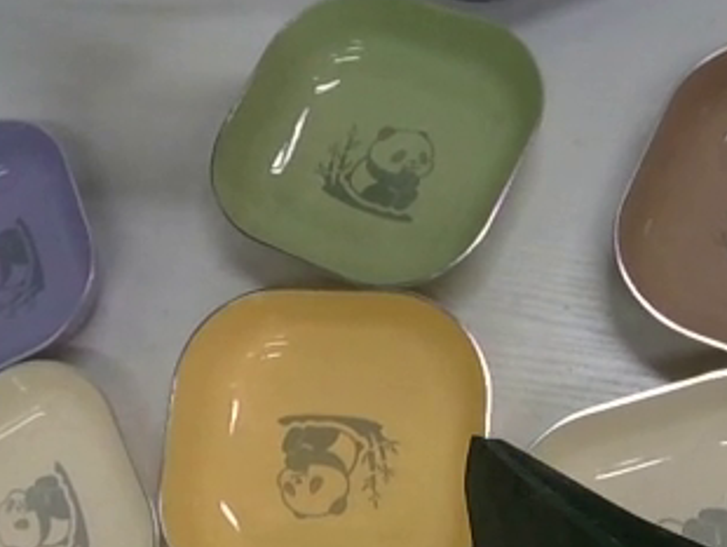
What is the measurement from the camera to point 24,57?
554 mm

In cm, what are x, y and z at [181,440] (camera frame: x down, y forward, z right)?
(7.7, 41.9, -8.4)

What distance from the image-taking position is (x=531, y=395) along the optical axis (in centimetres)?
42.5

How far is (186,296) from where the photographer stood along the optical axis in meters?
0.475

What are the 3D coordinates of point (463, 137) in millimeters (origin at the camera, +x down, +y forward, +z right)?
(-67, 478, 48)

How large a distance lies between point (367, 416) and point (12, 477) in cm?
18.7

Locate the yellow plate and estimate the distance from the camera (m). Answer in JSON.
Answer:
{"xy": [327, 454], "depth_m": 0.429}

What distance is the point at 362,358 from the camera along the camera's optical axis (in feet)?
1.442

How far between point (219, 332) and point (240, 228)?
0.055 m

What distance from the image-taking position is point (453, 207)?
1.522 feet

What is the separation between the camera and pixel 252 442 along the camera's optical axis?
0.436 meters

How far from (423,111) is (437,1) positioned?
6.6 centimetres

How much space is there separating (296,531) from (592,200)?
206 millimetres

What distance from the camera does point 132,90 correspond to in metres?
0.528

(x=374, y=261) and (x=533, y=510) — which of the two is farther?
(x=374, y=261)

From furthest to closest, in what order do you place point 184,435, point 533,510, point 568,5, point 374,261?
point 568,5 > point 374,261 > point 184,435 > point 533,510

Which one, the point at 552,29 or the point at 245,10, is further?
the point at 245,10

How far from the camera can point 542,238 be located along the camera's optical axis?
0.450m
